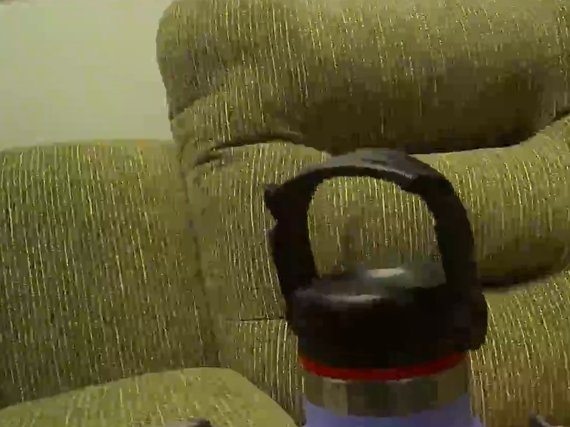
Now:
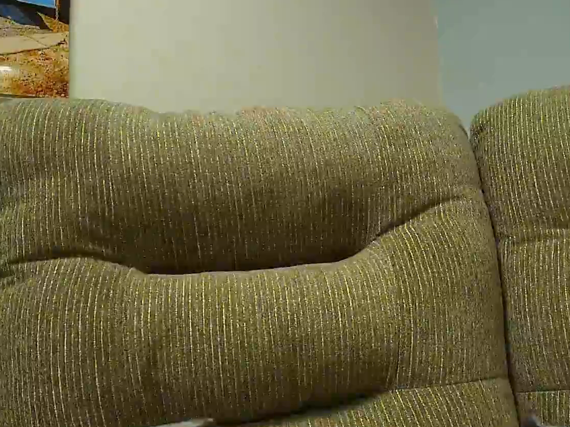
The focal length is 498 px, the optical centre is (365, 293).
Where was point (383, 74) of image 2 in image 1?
out of view
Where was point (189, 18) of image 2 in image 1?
out of view
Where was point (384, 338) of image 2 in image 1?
[561, 220]
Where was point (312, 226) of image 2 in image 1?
[489, 110]
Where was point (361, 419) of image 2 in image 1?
[533, 296]
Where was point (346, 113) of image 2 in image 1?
out of view
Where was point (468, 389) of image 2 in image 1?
out of view
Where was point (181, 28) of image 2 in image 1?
out of view
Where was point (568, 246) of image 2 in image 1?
out of view
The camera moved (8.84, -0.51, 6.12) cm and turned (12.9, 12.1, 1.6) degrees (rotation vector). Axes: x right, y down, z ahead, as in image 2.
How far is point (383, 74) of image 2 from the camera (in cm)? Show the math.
Same point in image 1: out of view, so can't triangulate
Estimated depth ≈ 147.6 cm
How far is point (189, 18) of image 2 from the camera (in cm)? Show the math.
Same point in image 1: out of view, so can't triangulate
Estimated depth ≈ 110.6 cm
